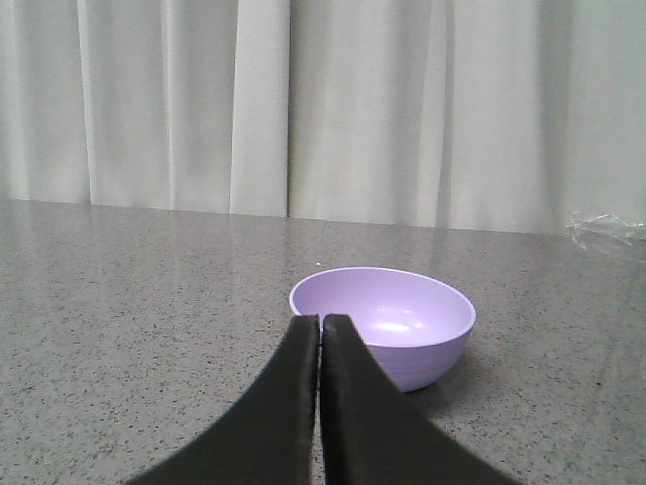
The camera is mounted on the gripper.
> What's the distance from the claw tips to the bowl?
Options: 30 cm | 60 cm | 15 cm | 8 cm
30 cm
